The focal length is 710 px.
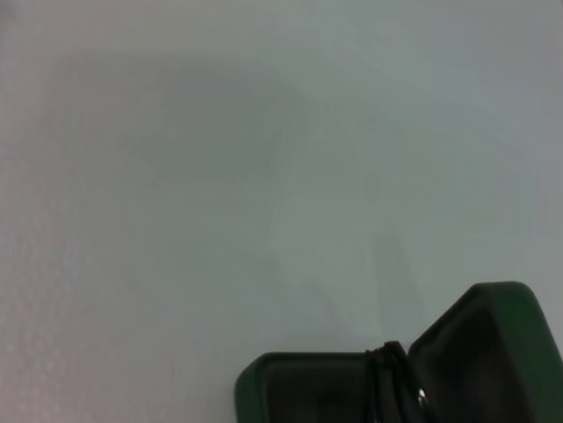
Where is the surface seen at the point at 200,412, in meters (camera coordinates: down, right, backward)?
(0.063, -0.025, -0.224)

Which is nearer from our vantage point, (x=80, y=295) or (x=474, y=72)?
(x=80, y=295)

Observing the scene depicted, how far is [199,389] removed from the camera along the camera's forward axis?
22.7 cm

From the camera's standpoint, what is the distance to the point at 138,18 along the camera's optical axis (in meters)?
0.285

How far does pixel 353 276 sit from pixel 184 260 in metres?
0.071

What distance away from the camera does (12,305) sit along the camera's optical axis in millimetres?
208

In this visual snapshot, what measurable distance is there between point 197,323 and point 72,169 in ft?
0.211

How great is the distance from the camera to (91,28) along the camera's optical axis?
271 millimetres

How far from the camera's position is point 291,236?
0.271 metres

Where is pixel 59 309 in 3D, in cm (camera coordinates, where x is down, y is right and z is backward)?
(2.9, -6.5, -21.5)

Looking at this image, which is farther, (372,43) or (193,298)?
(372,43)

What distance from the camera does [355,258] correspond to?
0.283 meters

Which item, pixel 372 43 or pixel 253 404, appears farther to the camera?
pixel 372 43

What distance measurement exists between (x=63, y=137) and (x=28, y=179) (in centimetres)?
2.1

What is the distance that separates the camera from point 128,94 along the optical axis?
26.5cm

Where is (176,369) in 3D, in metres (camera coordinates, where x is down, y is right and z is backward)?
(0.050, -0.033, -0.225)

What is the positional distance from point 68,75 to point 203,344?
0.342 ft

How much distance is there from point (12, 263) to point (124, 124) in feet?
0.222

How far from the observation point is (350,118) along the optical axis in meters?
0.321

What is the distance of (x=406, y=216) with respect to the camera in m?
0.308

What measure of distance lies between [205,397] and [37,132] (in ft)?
0.331
